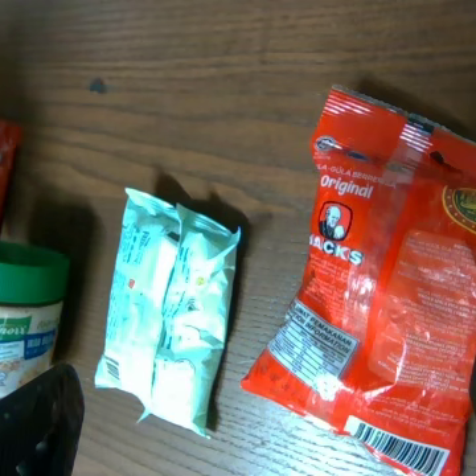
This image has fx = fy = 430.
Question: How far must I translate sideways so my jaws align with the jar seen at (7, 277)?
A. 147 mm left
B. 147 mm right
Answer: A.

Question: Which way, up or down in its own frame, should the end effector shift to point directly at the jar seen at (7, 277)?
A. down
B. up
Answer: A.

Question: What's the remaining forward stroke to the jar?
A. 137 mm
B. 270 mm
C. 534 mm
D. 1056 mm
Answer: A.

